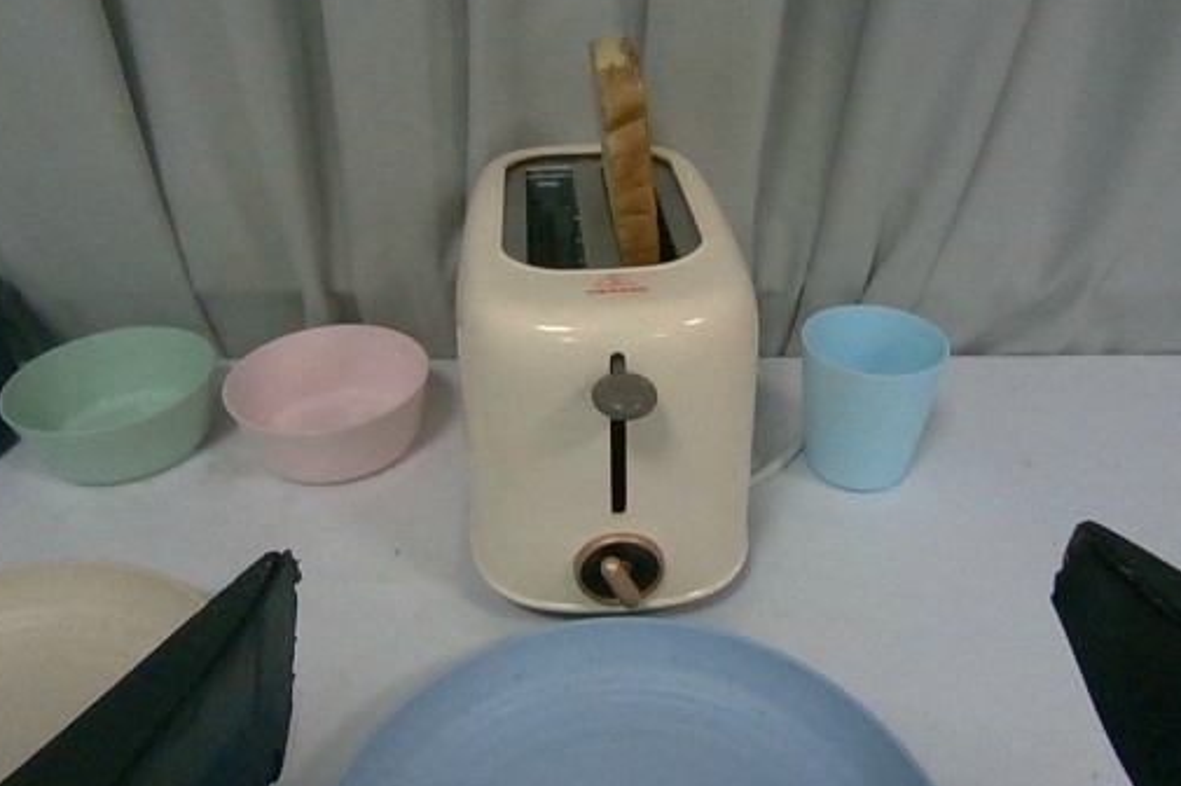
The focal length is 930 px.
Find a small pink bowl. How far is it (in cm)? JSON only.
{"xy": [326, 401], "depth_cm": 57.2}
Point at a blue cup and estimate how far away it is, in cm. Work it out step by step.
Pixel: (868, 454)
Edge pixels: (875, 307), (875, 490)
Span in pixels = 490 - 307 = 183 px
True span ≈ 9.7 cm
Depth = focal length × true span / span in pixels = 930 × 9.7 / 183 = 49.3 cm
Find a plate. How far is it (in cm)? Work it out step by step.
Pixel: (606, 756)
Edge pixels: (356, 757), (910, 757)
Span in pixels = 910 - 356 = 554 px
True span ≈ 19.7 cm
Depth = focal length × true span / span in pixels = 930 × 19.7 / 554 = 33.1 cm
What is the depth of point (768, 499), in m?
0.49
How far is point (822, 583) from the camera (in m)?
0.44
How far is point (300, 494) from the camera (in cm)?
50.3
